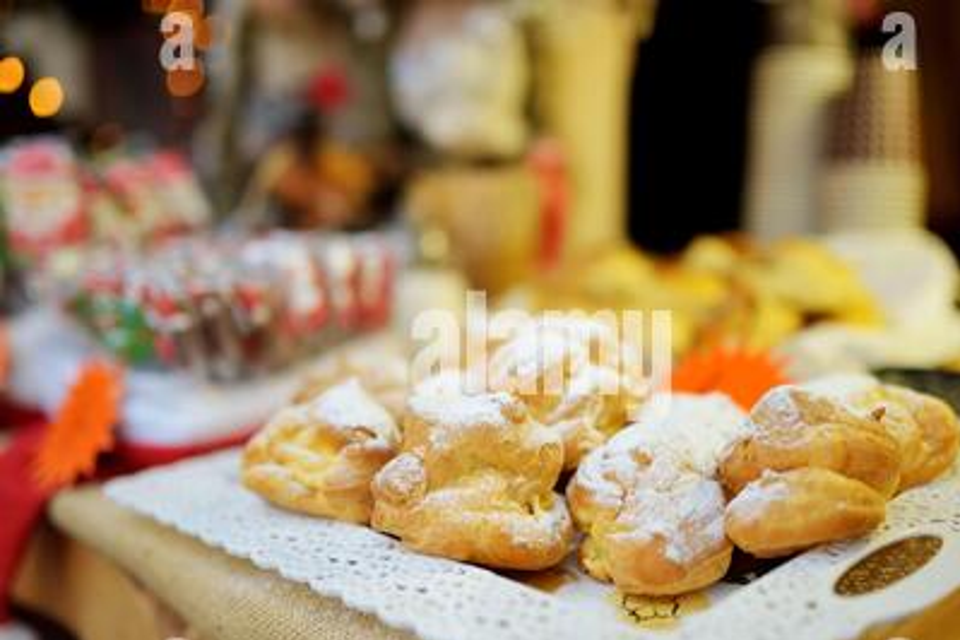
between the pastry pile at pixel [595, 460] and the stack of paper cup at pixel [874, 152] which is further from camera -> stack of paper cup
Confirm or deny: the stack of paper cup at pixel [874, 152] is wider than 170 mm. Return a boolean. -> false
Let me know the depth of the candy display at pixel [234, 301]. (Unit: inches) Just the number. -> 44.0
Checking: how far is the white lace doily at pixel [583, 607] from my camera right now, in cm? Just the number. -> 70.0
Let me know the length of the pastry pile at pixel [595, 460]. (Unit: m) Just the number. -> 0.357
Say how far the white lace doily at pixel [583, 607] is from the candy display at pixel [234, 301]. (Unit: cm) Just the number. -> 51.5
